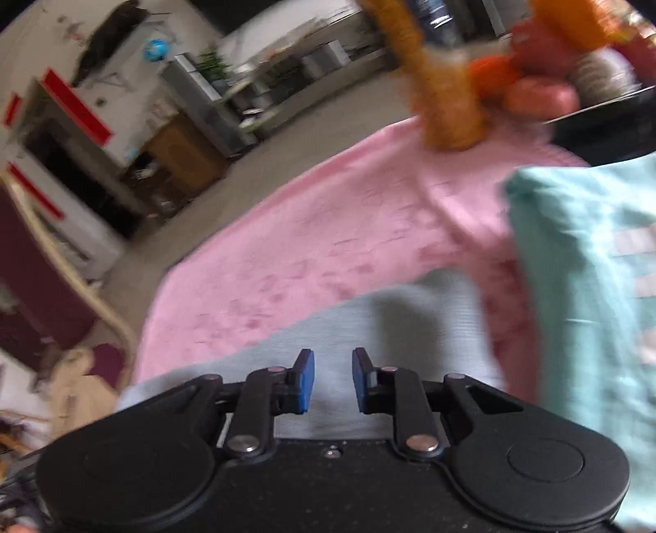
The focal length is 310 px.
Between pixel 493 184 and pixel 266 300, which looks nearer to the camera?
pixel 493 184

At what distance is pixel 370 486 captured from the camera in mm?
45

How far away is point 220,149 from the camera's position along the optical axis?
2027 mm

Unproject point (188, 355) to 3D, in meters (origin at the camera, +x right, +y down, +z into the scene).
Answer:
(-0.193, 0.095, 0.360)

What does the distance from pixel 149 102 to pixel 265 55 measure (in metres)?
0.987

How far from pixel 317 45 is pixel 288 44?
0.657 ft

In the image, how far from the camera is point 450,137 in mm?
297

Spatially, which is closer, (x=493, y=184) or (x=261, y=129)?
(x=493, y=184)

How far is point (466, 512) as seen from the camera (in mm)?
37

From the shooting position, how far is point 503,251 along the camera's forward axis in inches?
8.50

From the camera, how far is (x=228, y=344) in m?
0.330

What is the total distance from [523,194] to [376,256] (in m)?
0.155

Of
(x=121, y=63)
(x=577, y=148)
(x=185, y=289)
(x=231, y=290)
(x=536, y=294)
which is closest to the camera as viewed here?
(x=536, y=294)

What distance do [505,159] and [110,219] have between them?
160.69 inches

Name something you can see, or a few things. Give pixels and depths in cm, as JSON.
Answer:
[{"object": "blanket", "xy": [307, 254], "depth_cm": 34.6}, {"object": "orange toy", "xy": [442, 102], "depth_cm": 26.5}, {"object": "teal garment", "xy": [582, 288], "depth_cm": 11.4}]

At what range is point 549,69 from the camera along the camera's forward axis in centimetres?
20.2

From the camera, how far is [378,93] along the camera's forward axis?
1572 mm

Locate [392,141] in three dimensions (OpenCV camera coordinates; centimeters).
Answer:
(8.1, -19.9, 39.0)
